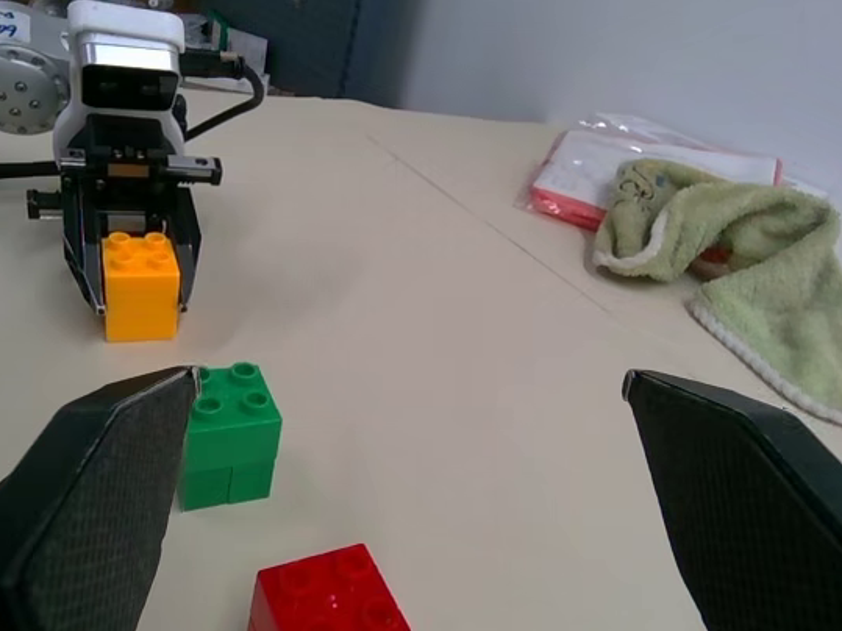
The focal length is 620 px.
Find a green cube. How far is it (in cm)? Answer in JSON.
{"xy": [235, 424], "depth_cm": 19.7}
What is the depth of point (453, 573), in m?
0.21
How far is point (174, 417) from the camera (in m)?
0.09
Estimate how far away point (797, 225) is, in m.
0.48
